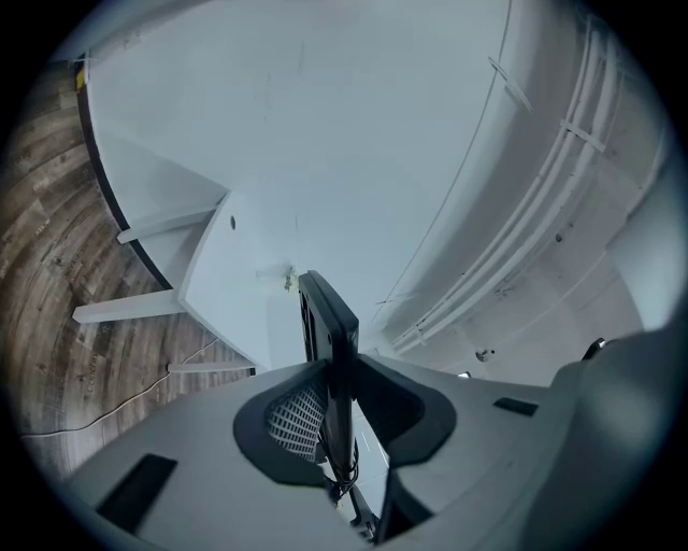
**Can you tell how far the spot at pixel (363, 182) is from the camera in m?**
0.880

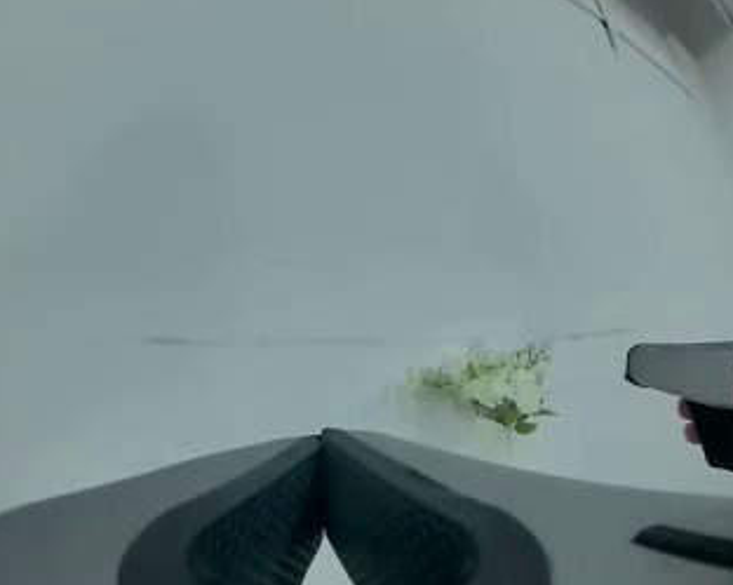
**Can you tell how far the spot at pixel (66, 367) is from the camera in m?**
0.370

